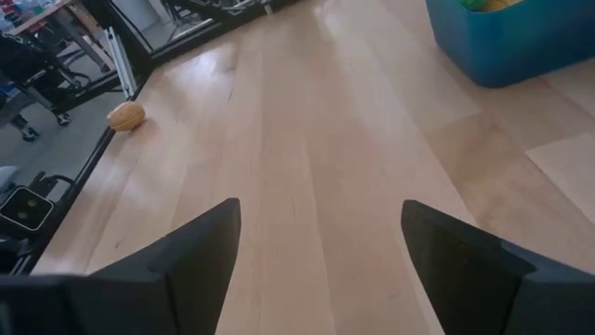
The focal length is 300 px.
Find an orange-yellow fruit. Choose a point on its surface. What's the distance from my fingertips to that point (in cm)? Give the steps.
Where the fingertips would meet: pixel (326, 218), depth: about 10.9 cm
Orange-yellow fruit: pixel (126, 116), depth: about 46.7 cm
Forward = object depth - fingertip depth = 46.7 - 10.9 = 35.8 cm
Right of the fingertips: about -27.5 cm
Down from the fingertips: about -9.6 cm
Distance = sqrt(forward^2 + right^2 + down^2) = sqrt(35.8^2 + (-27.5)^2 + (-9.6)^2) = 46.2 cm
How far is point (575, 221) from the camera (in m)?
0.151
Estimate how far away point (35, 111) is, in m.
3.271
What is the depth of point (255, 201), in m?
0.264
